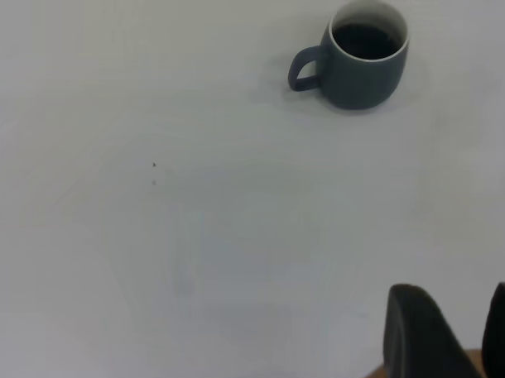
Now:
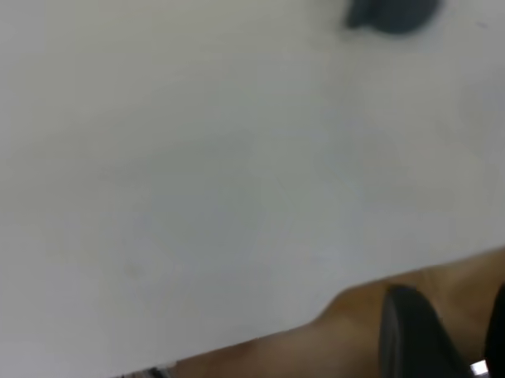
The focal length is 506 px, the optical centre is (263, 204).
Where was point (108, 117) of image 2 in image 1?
[186, 135]
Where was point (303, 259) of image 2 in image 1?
[356, 313]
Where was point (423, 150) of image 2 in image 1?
[501, 224]
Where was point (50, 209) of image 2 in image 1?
[113, 214]
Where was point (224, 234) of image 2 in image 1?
[278, 271]
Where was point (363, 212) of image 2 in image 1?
[427, 275]
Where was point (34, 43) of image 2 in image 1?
[131, 56]
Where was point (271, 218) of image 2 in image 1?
[329, 264]
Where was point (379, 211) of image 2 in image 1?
[445, 278]
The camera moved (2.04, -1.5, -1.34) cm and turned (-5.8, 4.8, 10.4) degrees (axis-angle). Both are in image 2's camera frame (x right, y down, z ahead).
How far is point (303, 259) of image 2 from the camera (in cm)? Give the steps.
Match in image 1: (356, 313)
Lens distortion: small
Corrected for the turn = (356, 313) rotated by (5.8, -4.8, -10.4) degrees = (325, 245)
Parallax in x = 325 − 303 = 22 px
Pixels from centre = 325 − 263 = 62 px
Depth = (focal length × move right − pixels from centre × move ahead) / parallax = (506 × 2.04 − 62 × (-1.34)) / 22 = (1032.24 − (-83.08)) / 22 = 1115.32 / 22 = 50.7 cm
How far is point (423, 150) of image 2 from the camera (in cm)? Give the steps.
Match in image 1: (501, 224)
Lens distortion: small
Corrected for the turn = (501, 224) rotated by (5.8, -4.8, -10.4) degrees = (447, 135)
Parallax in x = 447 − 423 = 24 px
Pixels from centre = 447 − 263 = 184 px
Depth = (focal length × move right − pixels from centre × move ahead) / parallax = (506 × 2.04 − 184 × (-1.34)) / 24 = (1032.24 − (-246.56)) / 24 = 1278.8 / 24 = 53.3 cm
